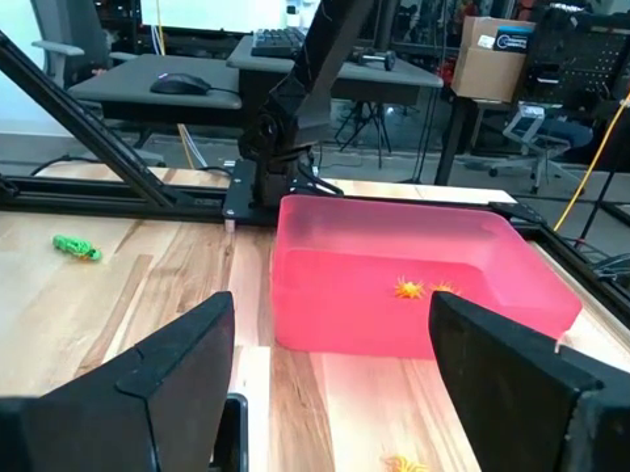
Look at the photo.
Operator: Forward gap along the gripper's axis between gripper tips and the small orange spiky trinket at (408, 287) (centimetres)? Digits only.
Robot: 31.4
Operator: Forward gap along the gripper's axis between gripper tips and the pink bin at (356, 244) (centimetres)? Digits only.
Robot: 38.6
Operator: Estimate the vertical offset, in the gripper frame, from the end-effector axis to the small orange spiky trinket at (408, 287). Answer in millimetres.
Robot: down by 158
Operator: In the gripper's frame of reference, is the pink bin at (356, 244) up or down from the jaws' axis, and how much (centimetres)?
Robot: down by 13.6
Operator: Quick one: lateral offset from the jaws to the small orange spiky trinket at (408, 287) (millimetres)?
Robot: right by 108
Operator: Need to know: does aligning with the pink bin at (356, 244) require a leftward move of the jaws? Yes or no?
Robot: No.
